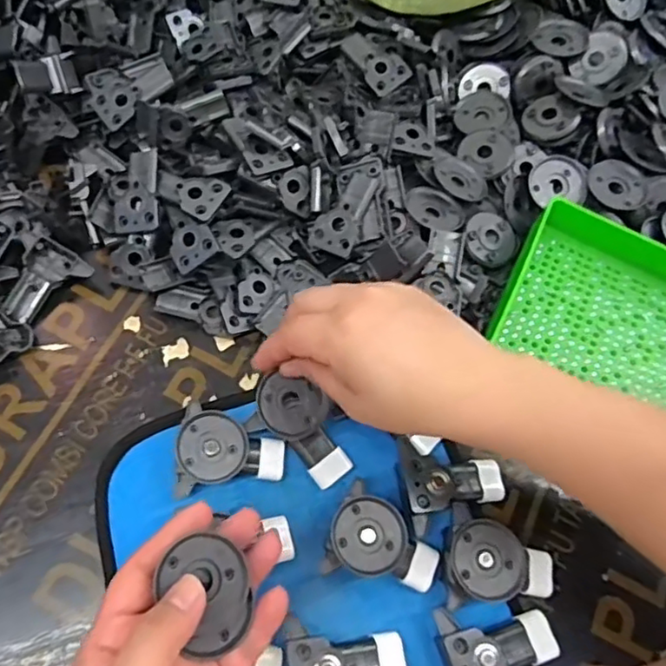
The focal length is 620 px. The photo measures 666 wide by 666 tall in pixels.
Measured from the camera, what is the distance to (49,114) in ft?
1.43

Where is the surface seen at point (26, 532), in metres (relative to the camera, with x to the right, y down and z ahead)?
(-0.185, 0.121, 0.357)

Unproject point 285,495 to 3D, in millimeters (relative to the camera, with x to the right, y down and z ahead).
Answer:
(-31, 101, 386)

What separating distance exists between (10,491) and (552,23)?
531 mm

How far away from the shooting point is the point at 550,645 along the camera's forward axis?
365 millimetres

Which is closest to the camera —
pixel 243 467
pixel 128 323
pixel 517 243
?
pixel 243 467

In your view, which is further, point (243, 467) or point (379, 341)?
point (243, 467)

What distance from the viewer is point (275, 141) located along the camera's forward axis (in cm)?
42.7

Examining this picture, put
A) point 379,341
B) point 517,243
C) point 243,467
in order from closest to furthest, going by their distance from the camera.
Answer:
point 379,341, point 243,467, point 517,243

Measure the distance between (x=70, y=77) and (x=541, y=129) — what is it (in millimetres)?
361

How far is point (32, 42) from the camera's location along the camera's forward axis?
1.431ft

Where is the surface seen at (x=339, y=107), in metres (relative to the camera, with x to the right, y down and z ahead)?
(0.004, -0.174, 0.474)

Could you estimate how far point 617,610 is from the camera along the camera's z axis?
0.39m

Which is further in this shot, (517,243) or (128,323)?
(517,243)

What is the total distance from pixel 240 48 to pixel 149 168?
13.6 cm

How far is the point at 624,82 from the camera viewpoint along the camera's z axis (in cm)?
50.5

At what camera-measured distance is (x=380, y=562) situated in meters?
0.35

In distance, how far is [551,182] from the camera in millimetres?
480

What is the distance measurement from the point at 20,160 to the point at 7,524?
0.866 feet

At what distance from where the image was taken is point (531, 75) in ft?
1.64

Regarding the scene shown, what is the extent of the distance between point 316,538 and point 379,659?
0.234 feet

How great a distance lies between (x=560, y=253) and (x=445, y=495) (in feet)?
0.66

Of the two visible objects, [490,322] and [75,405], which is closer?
[75,405]
